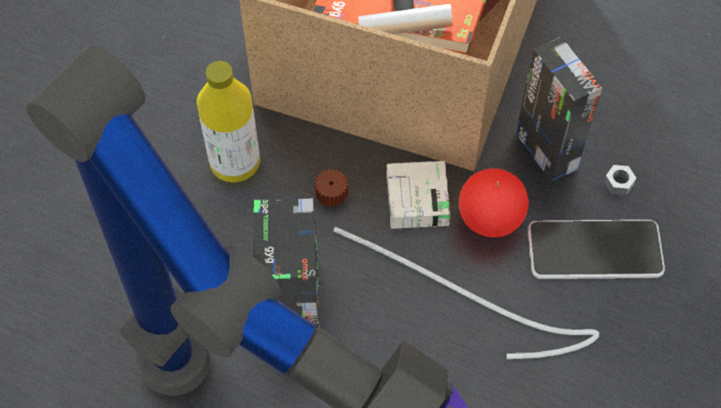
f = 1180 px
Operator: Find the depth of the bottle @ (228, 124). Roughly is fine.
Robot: 1.4 m
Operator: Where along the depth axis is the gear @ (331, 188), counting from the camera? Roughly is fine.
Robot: 1.4 m
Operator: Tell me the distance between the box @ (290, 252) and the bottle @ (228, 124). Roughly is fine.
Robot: 0.2 m
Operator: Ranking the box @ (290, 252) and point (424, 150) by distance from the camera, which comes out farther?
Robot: point (424, 150)
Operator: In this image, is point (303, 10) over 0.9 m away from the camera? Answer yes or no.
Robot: yes
